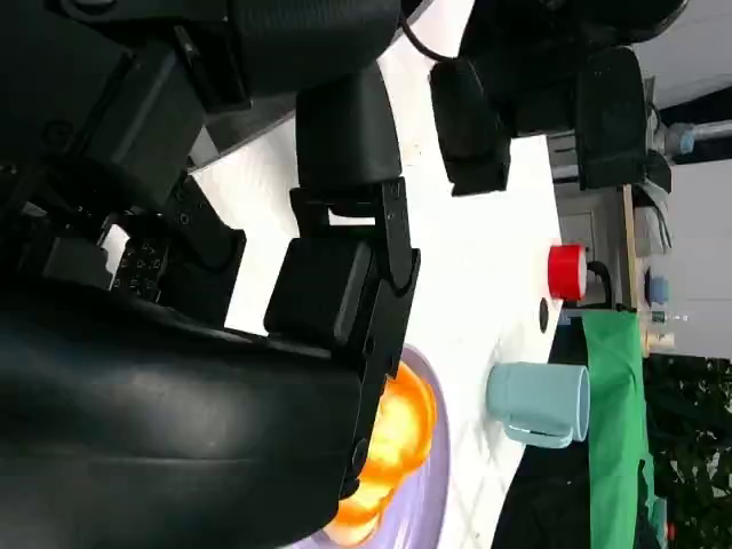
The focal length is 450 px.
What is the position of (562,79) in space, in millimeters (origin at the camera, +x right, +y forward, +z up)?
(86, 194, 85)

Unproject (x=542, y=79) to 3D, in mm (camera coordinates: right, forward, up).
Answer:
(78, 197, 86)

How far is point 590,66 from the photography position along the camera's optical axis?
7.42 inches

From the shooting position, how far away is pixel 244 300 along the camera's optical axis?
220mm

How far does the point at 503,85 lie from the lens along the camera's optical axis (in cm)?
20.3

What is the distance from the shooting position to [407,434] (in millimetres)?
283

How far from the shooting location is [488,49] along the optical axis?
0.20m

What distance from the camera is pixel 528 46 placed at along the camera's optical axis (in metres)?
0.20

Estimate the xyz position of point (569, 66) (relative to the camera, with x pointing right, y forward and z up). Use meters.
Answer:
(0.087, 0.191, 0.089)

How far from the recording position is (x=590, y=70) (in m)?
0.19

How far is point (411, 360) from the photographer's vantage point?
327 millimetres

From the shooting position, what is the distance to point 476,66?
8.05 inches
